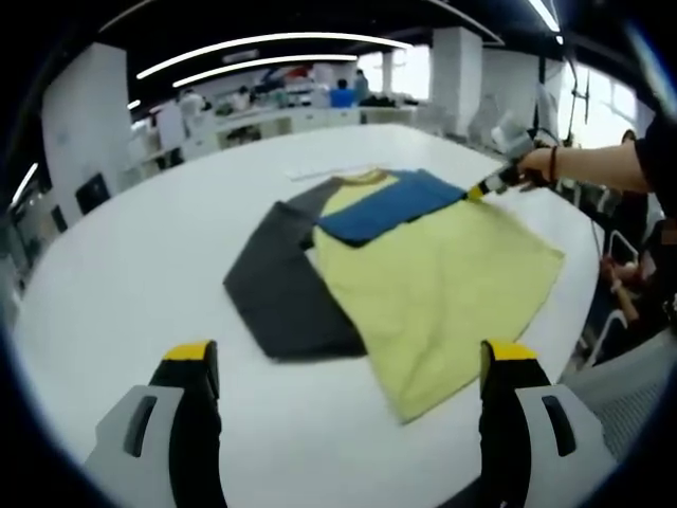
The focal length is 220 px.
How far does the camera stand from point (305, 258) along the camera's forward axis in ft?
0.87

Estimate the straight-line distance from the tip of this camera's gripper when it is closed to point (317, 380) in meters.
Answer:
0.07

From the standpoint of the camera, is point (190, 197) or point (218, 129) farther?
point (218, 129)

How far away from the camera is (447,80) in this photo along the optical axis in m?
3.15

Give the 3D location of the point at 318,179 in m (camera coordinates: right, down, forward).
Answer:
(-0.062, -0.153, 0.478)

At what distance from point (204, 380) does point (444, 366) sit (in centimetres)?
17.8

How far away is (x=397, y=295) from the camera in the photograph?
0.23 m

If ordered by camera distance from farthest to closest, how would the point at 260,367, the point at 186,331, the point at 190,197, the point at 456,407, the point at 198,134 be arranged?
the point at 198,134, the point at 190,197, the point at 186,331, the point at 260,367, the point at 456,407

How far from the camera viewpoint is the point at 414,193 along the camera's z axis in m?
0.40

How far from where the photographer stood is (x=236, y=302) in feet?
0.71

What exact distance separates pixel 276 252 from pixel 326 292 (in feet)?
0.30

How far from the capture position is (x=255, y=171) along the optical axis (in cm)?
55.1

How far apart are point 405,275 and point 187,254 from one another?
31.8 cm

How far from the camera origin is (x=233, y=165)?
0.63 metres

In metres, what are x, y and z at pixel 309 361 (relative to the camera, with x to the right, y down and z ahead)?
(-0.032, 0.096, 0.174)

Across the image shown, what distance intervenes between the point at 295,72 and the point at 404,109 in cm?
421.3

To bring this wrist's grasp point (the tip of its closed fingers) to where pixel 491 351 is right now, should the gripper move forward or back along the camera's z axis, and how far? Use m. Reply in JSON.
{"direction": "back", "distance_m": 0.044}

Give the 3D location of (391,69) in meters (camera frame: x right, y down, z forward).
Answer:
(1.164, -4.659, 4.383)

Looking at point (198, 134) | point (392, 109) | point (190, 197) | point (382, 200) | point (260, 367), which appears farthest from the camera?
point (392, 109)

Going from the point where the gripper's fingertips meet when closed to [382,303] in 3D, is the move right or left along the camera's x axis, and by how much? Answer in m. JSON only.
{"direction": "right", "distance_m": 0.038}

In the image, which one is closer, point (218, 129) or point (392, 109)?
point (218, 129)

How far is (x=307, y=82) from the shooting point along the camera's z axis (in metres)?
4.71

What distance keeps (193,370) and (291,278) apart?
7.06 inches

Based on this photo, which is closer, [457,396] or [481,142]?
[457,396]

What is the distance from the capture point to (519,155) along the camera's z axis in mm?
270

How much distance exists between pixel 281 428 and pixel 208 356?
0.335 feet

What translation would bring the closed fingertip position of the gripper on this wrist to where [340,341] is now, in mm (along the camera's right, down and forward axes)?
(-3, 28, 56)
